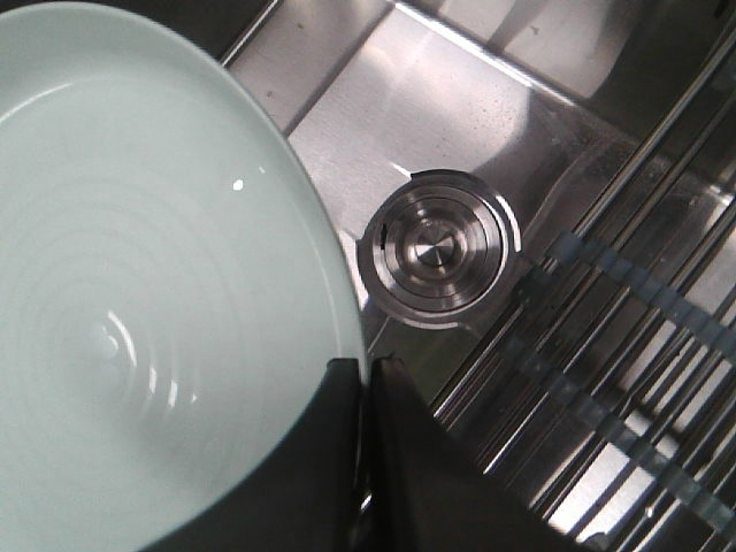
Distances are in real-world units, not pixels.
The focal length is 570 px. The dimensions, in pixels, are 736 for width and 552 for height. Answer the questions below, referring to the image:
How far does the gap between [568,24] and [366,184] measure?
0.648 ft

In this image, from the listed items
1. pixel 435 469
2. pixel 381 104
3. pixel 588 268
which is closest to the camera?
pixel 435 469

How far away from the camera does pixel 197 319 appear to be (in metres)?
0.14

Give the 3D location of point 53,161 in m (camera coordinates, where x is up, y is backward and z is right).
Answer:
(0.026, -0.154, -0.086)

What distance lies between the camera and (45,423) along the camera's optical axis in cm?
15.3

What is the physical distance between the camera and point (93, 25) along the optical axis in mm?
133

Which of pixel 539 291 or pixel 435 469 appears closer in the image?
pixel 435 469

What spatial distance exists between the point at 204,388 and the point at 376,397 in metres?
0.06

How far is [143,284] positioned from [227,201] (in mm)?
32

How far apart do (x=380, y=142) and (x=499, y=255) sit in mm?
146

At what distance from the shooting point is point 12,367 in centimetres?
15.6

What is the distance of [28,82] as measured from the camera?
0.499ft

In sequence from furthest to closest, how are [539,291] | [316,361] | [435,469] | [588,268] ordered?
[588,268] > [539,291] > [316,361] > [435,469]

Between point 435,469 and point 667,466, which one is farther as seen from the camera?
point 667,466

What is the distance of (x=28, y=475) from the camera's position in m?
0.15

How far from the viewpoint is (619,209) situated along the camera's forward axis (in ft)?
0.98

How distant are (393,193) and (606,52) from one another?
0.19 m

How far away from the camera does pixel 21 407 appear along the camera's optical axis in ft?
0.51

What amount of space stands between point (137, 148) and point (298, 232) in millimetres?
49

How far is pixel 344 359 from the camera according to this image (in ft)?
0.38

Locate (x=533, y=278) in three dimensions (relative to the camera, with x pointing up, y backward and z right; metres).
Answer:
(-0.010, -0.266, 0.077)

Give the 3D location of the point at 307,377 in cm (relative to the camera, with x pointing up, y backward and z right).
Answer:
(-2.8, -13.0, -1.4)

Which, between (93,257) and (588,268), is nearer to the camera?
(93,257)
